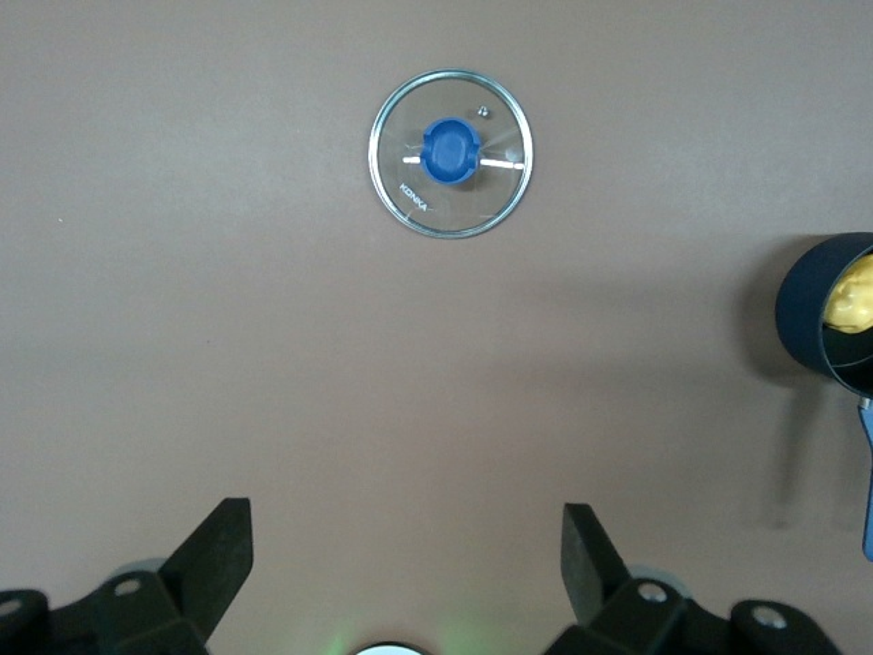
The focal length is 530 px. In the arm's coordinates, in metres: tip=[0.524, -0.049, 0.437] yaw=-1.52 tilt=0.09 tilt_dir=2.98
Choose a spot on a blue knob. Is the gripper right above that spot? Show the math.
Blue knob: at (450, 156)
Going straight down, the gripper lands at: (438, 321)
Error right in the image ~ 0.017 m
Error up in the image ~ 0.169 m
Image right, in the arm's axes = (cos(yaw), sin(yaw)) = (cos(-1.52), sin(-1.52)) = (0.051, -0.999)
Image up, in the arm's axes = (-sin(yaw), cos(yaw)) = (0.999, 0.051)
Move = error right * image right + error up * image up = 0.017 * (0.051, -0.999) + 0.169 * (0.999, 0.051) = (0.170, -0.008) m
New position = tip + move = (0.524, -0.049) + (0.170, -0.008) = (0.694, -0.057) m
Length of the move = sqrt(0.170**2 + (-0.008)**2) = 0.170 m
Lined up (within 0.02 m)? 0.170 >= 0.02, so no
